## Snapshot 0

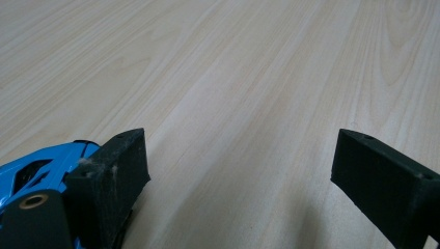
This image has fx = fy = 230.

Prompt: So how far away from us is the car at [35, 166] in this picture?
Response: 110mm

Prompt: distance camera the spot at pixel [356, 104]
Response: 145mm

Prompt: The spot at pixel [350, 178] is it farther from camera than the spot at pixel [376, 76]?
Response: nope

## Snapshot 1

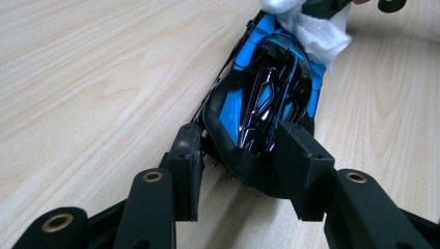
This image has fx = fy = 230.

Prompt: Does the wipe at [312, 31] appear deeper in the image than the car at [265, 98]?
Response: yep

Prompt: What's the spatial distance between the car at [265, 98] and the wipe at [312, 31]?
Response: 81mm

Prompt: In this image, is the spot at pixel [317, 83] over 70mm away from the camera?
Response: yep

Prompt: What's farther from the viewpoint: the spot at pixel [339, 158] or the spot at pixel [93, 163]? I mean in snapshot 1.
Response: the spot at pixel [339, 158]

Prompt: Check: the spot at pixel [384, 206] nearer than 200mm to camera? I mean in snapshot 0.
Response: yep

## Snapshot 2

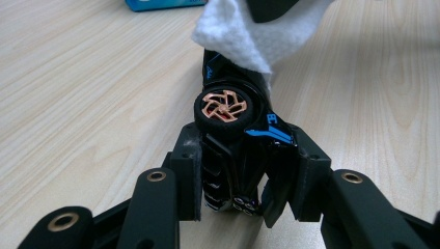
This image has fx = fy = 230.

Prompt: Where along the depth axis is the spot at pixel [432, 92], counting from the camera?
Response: 183mm

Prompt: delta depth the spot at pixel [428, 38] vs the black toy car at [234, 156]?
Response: 162mm

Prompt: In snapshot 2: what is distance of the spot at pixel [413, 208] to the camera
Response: 124mm

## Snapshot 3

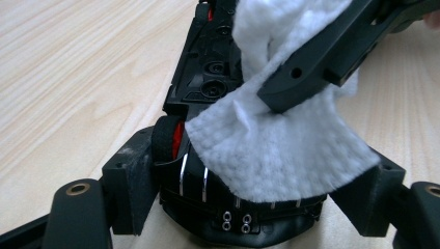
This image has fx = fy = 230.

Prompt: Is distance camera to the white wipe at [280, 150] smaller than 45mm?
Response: nope

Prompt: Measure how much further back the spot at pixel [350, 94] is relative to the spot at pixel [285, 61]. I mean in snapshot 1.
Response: 75mm

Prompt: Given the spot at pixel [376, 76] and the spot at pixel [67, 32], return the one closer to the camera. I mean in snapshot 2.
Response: the spot at pixel [376, 76]

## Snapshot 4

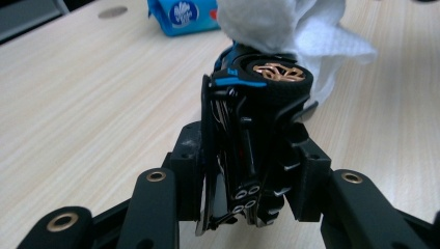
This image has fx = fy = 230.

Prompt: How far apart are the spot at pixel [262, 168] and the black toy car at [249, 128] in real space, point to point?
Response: 14mm

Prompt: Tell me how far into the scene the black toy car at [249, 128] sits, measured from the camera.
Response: 75mm

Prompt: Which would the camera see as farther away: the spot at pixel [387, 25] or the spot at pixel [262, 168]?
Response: the spot at pixel [387, 25]

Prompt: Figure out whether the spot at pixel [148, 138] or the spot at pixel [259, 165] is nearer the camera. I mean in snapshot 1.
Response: the spot at pixel [259, 165]

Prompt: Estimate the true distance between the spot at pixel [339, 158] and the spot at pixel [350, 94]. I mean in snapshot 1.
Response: 68mm

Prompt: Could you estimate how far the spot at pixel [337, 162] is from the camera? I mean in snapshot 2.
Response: 143mm

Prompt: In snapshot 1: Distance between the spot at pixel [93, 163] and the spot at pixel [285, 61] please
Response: 117mm

